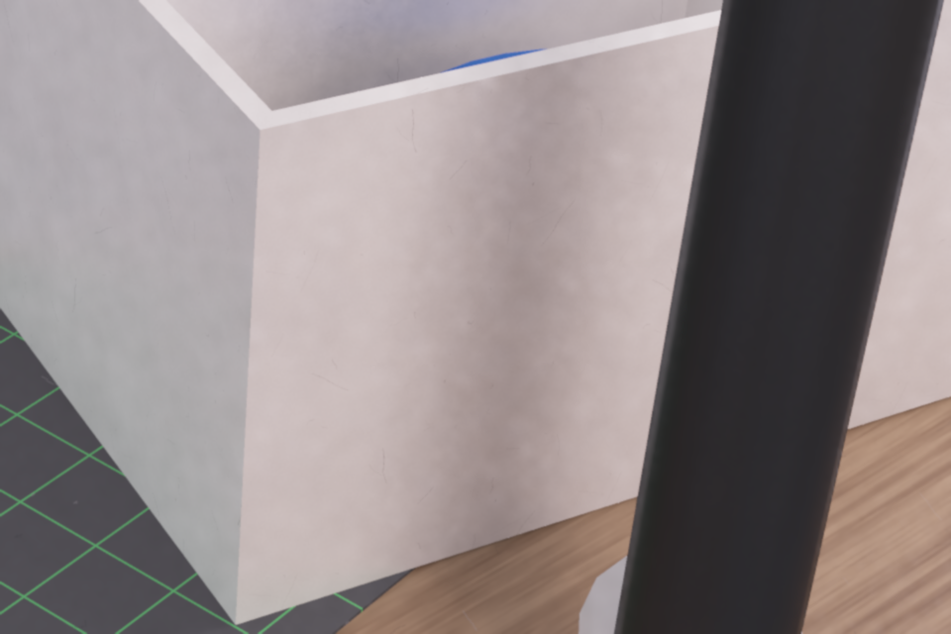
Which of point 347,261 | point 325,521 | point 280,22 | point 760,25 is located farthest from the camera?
point 280,22

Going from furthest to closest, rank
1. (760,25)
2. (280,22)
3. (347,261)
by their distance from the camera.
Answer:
1. (280,22)
2. (347,261)
3. (760,25)

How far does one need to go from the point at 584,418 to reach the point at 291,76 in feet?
0.825

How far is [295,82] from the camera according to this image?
1241mm

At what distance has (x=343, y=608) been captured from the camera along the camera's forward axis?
1051 millimetres

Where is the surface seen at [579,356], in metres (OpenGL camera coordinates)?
(0.040, -0.015, -1.057)

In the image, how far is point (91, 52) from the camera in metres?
1.026

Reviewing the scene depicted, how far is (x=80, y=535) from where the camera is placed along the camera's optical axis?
1072mm

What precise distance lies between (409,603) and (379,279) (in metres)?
0.148

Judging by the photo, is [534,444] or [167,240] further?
[534,444]

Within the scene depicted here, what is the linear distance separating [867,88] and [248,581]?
421 mm

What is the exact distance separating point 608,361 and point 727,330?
0.338 meters

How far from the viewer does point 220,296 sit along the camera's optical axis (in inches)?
38.38

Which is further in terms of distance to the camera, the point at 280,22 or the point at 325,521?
the point at 280,22

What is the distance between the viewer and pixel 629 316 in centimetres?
105.9

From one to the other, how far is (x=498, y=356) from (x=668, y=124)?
0.108m

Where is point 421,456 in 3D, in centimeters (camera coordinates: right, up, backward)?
(-2.1, -5.3, -104.1)

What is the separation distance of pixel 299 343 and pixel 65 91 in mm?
160

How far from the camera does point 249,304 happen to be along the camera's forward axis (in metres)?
0.954

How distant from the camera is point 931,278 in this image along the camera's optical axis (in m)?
1.146

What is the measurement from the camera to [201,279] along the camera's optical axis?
98.6 cm

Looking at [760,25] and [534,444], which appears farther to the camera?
[534,444]

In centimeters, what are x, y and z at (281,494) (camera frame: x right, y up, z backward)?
(-7.2, -6.6, -101.2)
